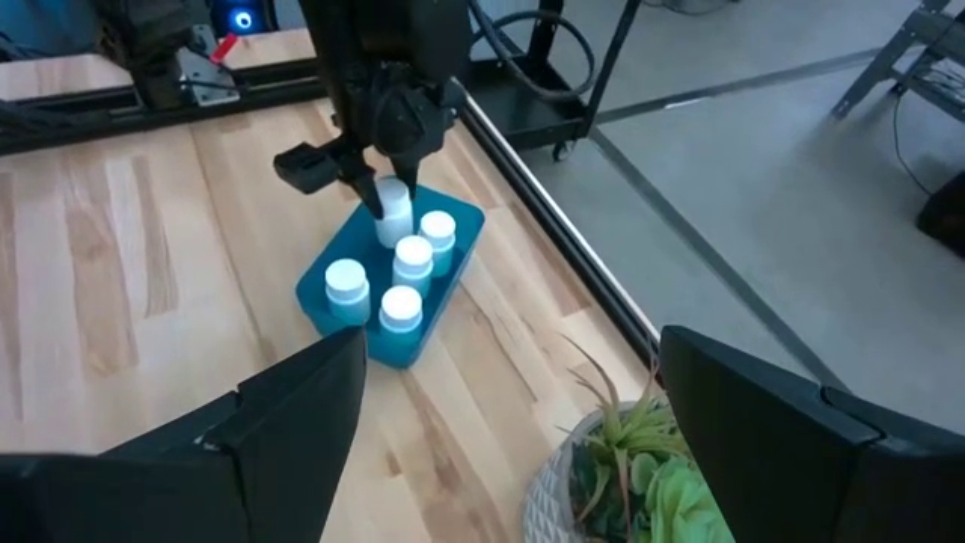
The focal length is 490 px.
Query: In an image editor, if I drag the gripper horizontally until it overlaps the bottle at (438, 225), which direction, right or left, do I drag?
Result: left
Query: If the gripper closed right now aiming at the bottle at (438, 225), on which side of the gripper, from the camera's view, would the bottle at (438, 225) be left behind, left or right?
Result: left
